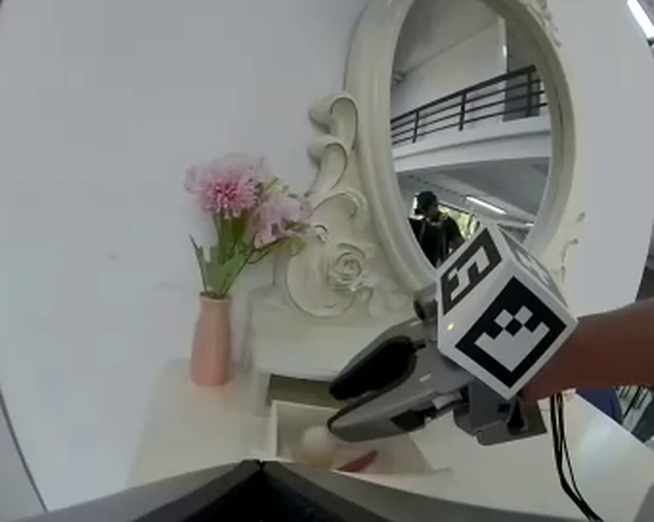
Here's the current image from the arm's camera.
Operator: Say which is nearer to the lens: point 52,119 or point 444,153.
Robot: point 52,119
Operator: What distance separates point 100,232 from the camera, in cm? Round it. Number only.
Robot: 33
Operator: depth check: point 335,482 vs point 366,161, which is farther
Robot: point 366,161
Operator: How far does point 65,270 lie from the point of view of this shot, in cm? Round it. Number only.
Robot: 32
